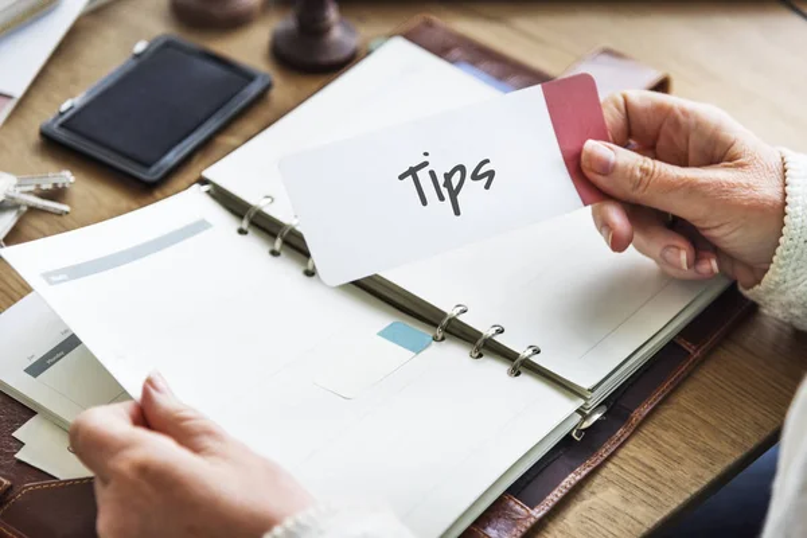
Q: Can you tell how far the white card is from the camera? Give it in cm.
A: 63.6
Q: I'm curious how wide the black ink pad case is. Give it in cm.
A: 6.1
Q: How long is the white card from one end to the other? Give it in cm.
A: 13.4
